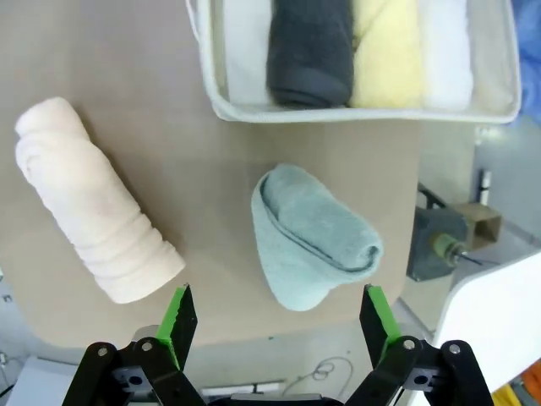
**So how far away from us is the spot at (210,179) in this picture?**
~0.332 m

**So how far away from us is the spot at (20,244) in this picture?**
~0.312 m

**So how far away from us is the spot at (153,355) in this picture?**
~0.087 m

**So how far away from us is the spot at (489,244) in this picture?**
~1.383 m

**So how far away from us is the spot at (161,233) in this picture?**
~0.342 m

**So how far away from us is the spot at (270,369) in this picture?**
~1.626 m

